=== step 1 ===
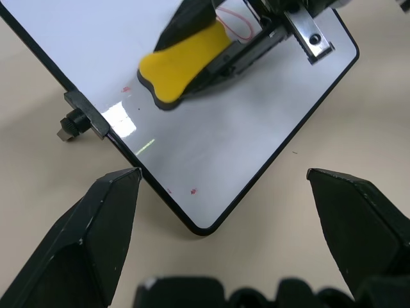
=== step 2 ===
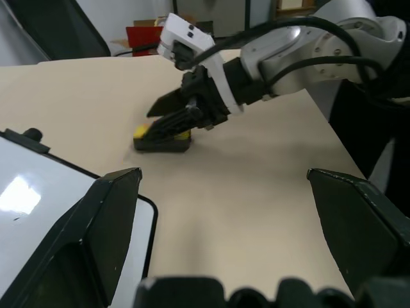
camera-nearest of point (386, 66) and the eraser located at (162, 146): point (386, 66)
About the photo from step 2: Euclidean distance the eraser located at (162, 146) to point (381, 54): 23.9 cm
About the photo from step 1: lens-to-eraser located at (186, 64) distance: 15.9 cm
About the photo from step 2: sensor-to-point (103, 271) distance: 6.5 cm
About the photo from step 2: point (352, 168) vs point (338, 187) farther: point (352, 168)
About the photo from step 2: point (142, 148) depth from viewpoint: 31.6 cm
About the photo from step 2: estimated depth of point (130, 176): 9.3 cm
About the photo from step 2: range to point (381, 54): 21.7 cm
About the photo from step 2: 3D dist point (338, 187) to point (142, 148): 26.5 cm
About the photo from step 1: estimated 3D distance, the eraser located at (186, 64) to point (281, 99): 9.2 cm
